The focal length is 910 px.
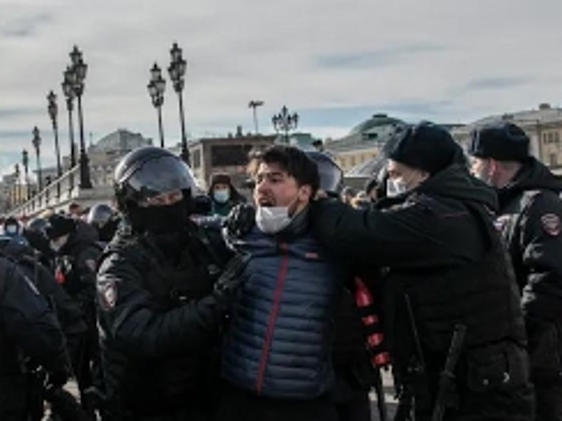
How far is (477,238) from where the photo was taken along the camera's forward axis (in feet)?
11.8

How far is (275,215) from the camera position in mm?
3643

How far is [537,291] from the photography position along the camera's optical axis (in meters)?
5.17

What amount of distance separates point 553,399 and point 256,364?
210 centimetres

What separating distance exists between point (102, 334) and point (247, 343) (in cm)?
72

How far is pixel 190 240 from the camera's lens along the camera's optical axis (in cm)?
405

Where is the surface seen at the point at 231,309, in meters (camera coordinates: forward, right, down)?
(3.67, -0.20, 0.40)

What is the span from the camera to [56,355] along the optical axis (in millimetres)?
4532

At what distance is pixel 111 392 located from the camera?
3943 mm

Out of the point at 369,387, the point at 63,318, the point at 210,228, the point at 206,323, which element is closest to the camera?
the point at 206,323

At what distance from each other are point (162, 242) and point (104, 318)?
16.6 inches

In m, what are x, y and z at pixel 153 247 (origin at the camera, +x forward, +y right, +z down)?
(3.97, -0.56, 0.16)

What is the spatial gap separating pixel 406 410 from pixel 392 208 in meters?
4.14

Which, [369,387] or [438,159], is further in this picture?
[369,387]

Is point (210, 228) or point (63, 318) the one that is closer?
point (210, 228)

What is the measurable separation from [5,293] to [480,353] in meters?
2.40

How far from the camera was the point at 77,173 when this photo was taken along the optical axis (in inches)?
1480

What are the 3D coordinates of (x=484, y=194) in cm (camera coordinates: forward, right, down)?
(370, 80, -6)

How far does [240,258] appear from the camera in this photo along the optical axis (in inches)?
145

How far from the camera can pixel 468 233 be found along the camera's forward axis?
357cm

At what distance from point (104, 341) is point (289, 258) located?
37.0 inches

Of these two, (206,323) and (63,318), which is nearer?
(206,323)

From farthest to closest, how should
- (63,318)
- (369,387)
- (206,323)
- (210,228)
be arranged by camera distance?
(63,318) → (369,387) → (210,228) → (206,323)
